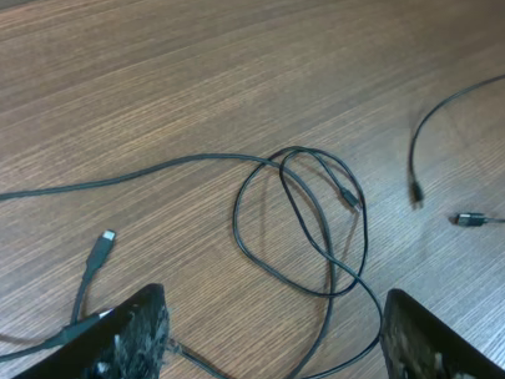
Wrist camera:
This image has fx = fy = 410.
> hmm, the small plug at [469, 220]... left of my hand or right?
right
> How far forward is the small plug at [469, 220], measured from the fingertips along where the gripper points in cm?
29.1 centimeters
